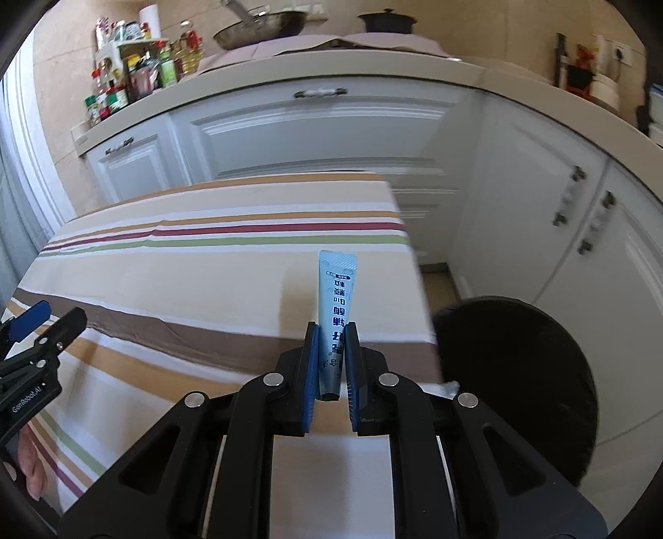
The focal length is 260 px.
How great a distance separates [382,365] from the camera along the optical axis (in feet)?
0.292

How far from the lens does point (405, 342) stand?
0.154 meters

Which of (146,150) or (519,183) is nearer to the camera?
(519,183)

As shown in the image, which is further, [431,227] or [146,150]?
[431,227]

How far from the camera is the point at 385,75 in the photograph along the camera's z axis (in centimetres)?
45.0

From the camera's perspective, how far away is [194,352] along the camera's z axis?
0.507 feet

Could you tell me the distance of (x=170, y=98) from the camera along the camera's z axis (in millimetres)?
430

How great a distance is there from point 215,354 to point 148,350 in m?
0.063

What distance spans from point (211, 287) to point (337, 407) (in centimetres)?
13.9

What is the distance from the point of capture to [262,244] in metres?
0.232

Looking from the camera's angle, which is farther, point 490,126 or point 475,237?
point 475,237

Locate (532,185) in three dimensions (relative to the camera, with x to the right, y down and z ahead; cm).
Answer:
(41.1, -17.0, 38.6)

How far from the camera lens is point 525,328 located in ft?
0.795

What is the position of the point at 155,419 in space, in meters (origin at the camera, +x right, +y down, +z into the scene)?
(-0.117, 0.100, 0.116)

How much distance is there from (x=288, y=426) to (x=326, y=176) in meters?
0.311

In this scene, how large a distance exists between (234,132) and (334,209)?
0.462 m

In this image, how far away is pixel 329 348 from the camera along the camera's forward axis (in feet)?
0.369

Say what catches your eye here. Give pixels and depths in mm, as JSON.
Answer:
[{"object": "striped desk", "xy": [187, 265], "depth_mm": 218}, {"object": "tube", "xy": [337, 307], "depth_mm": 122}]
